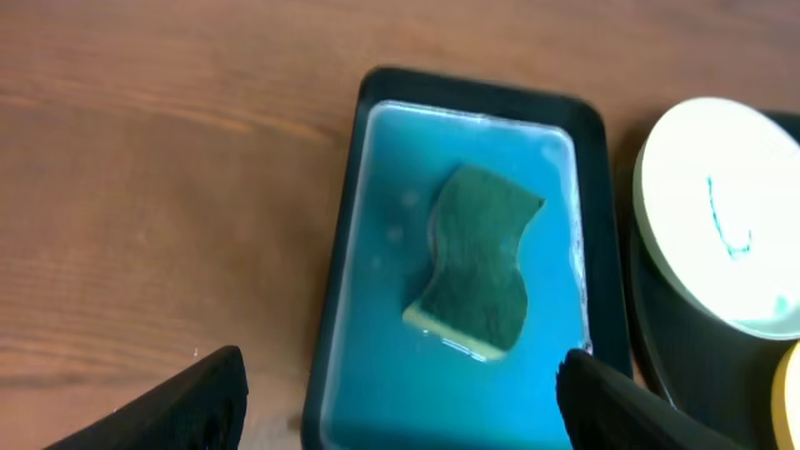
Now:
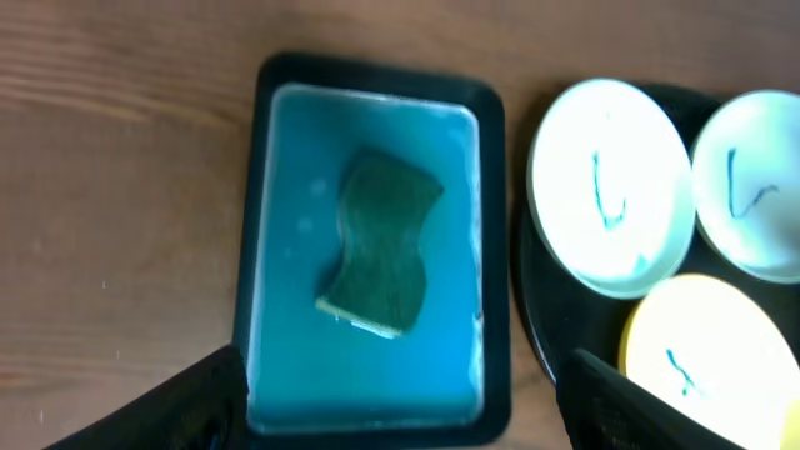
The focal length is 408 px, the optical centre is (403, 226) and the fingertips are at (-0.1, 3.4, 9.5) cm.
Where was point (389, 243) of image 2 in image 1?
[486, 251]
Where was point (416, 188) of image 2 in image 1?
[514, 197]
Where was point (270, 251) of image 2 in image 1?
[358, 257]
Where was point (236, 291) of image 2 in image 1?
[324, 294]
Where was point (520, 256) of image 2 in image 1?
[632, 284]
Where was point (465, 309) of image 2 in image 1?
[570, 336]
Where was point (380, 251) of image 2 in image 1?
[477, 258]
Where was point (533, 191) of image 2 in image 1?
[644, 212]
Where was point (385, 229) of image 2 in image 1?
[482, 236]
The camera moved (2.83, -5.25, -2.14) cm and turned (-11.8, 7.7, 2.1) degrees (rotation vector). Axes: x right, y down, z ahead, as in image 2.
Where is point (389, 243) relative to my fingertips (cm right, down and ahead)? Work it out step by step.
Match in image 1: (486, 251)
Lens distortion: small
Corrected for the turn = (486, 251) rotated by (11.8, -7.7, -2.1) degrees = (430, 165)
Disparity in y = 165 - 243 = -78 px
Pixels from centre = 165 - 226 = -61 px
Depth = (focal length * move down - pixels from centre * move ahead) / disparity = (408 * (-5.25) - (-61) * (-2.14)) / (-78) = (-2142 - 130.54) / (-78) = -2272.54 / (-78) = 29.1 cm
Right of the camera = (x - centre x) * depth / focal length = (389 - 403) * 29.1 / 408 = -1.0 cm
Down from the camera = (y - centre y) * depth / focal length = (243 - 226) * 29.1 / 408 = 1.2 cm
Offset = (right, down, depth) - fingertips = (-1.0, 1.2, 29.1) - (-0.1, 3.4, 9.5) = (-0.9, -2.2, 19.6) cm
Between the fingers? no
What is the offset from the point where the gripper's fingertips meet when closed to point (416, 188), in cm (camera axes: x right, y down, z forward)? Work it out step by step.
Match in image 1: (514, 197)
Lens distortion: small
Corrected for the turn = (514, 197) rotated by (11.8, -7.7, -2.1) degrees = (457, 109)
Disparity in y = 109 - 188 = -79 px
Pixels from centre = 109 - 226 = -117 px
Depth = (focal length * move down - pixels from centre * move ahead) / disparity = (408 * (-5.25) - (-117) * (-2.14)) / (-79) = (-2142 - 250.38) / (-79) = -2392.38 / (-79) = 30.3 cm
Right of the camera = (x - centre x) * depth / focal length = (416 - 403) * 30.3 / 408 = 1.0 cm
Down from the camera = (y - centre y) * depth / focal length = (188 - 226) * 30.3 / 408 = -2.8 cm
Offset = (right, down, depth) - fingertips = (1.0, -2.8, 30.3) - (-0.1, 3.4, 9.5) = (1.1, -6.2, 20.8) cm
Between the fingers? no
